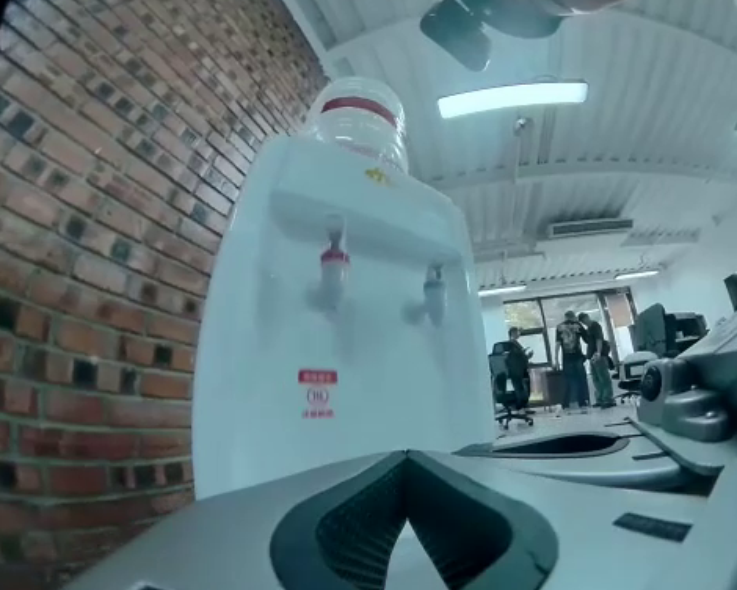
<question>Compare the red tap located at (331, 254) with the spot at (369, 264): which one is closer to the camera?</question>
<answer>The red tap located at (331, 254)</answer>
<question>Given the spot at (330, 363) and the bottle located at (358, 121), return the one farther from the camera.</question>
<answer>The bottle located at (358, 121)</answer>
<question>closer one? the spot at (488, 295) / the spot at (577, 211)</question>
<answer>The spot at (577, 211)</answer>
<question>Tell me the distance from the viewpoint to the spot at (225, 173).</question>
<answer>~622mm</answer>
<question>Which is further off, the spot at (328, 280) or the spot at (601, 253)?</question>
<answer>The spot at (601, 253)</answer>
